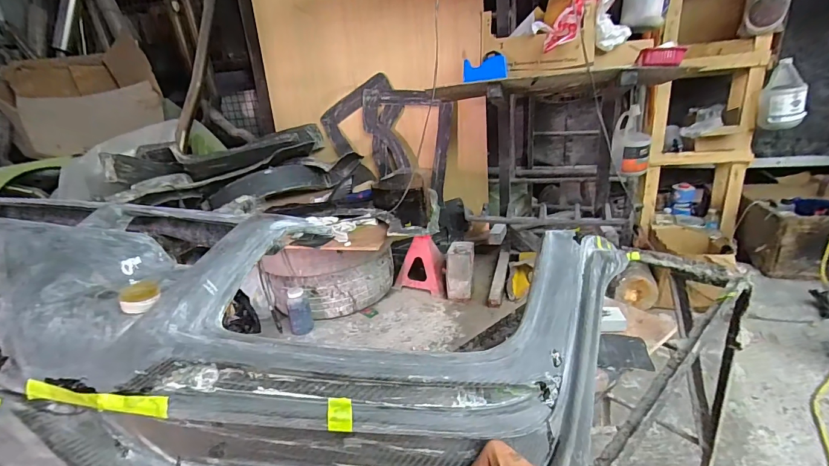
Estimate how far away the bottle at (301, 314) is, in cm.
163.3
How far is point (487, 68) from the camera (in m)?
1.442
